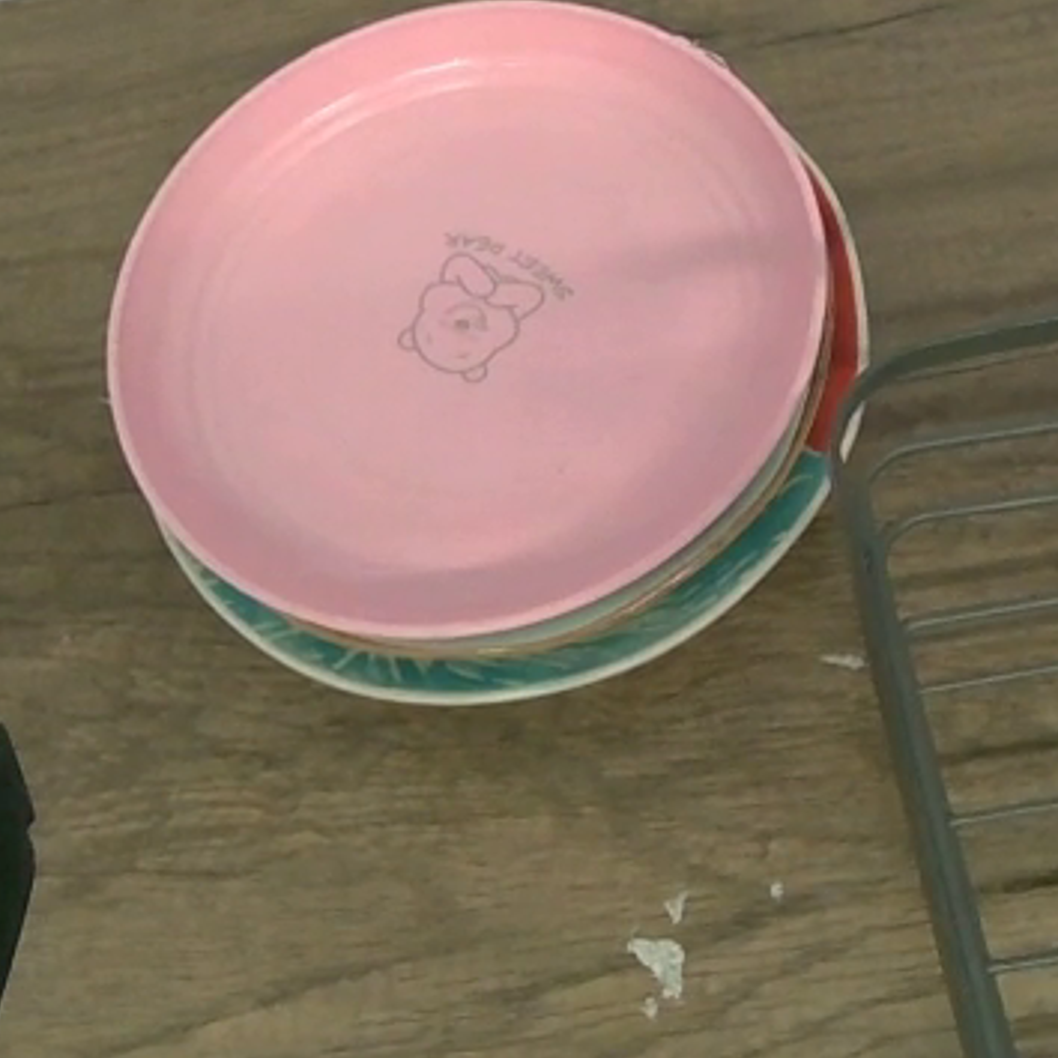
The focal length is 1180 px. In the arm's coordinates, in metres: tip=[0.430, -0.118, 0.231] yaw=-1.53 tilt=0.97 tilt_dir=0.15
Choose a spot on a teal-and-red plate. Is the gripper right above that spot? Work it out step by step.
Teal-and-red plate: at (491, 670)
Where the gripper would land: (712, 954)
Error right in the picture ≈ -0.048 m
Error up in the picture ≈ 0.063 m
Picture right, in the arm's axes = (cos(yaw), sin(yaw)) = (cos(-1.53), sin(-1.53)) = (0.041, -0.999)
Picture up, in the arm's axes = (-sin(yaw), cos(yaw)) = (0.999, 0.041)
Move = error right × picture right + error up × picture up = -0.048 × (0.041, -0.999) + 0.063 × (0.999, 0.041) = (0.061, 0.051) m
Target = tip + move = (0.430, -0.118) + (0.061, 0.051) = (0.491, -0.067) m
Length of the move = √(0.061² + 0.051²) = 0.080 m
Lined up (within 0.02 m)? 0.080 ≥ 0.02, so no
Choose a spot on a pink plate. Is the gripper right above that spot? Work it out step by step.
Pink plate: at (476, 312)
Where the gripper would land: (712, 954)
Error right in the picture ≈ -0.055 m
Error up in the picture ≈ 0.166 m
Picture right, in the arm's axes = (cos(yaw), sin(yaw)) = (cos(-1.53), sin(-1.53)) = (0.041, -0.999)
Picture up, in the arm's axes = (-sin(yaw), cos(yaw)) = (0.999, 0.041)
Move = error right × picture right + error up × picture up = -0.055 × (0.041, -0.999) + 0.166 × (0.999, 0.041) = (0.164, 0.062) m
Target = tip + move = (0.430, -0.118) + (0.164, 0.062) = (0.594, -0.056) m
Length of the move = √(0.164² + 0.062²) = 0.175 m
Lined up (within 0.02 m)? 0.175 ≥ 0.02, so no
